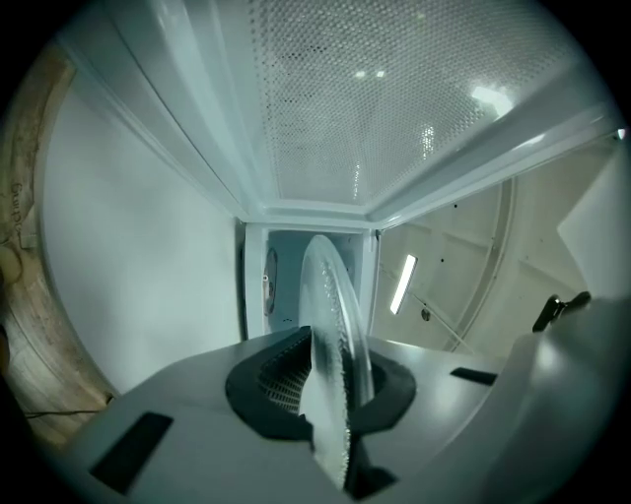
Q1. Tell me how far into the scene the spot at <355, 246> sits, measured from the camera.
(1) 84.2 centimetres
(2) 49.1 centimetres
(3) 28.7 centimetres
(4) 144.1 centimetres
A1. 3

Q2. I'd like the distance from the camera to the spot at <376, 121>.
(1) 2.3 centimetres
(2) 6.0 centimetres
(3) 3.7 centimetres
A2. 2

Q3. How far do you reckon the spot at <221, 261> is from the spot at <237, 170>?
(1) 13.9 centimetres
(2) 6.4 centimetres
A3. 1

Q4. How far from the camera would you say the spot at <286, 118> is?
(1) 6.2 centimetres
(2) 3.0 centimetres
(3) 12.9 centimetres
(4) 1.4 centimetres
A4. 1

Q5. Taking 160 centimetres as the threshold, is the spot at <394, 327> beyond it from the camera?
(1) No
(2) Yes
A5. 2

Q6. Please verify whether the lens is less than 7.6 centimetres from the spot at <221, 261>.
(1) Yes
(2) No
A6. 2

